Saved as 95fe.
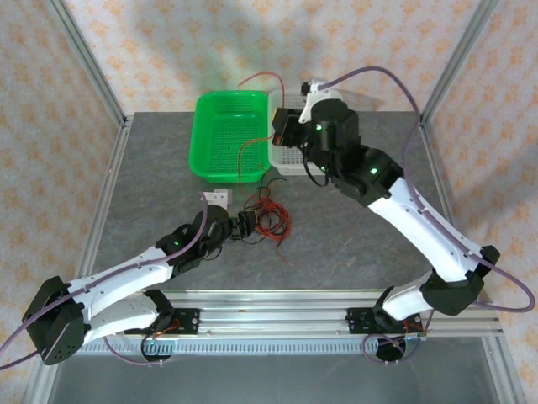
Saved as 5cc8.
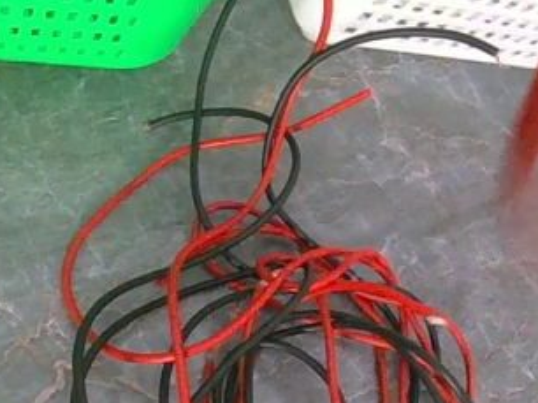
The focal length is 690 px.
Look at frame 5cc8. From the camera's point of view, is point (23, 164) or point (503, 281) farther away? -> Point (503, 281).
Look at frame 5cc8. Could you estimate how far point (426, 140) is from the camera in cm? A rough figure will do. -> 35 centimetres.
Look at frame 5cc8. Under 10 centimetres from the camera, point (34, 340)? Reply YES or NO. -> NO.
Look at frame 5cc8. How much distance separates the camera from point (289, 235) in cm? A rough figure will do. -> 28 centimetres.
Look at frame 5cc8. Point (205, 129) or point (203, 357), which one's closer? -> Point (203, 357).
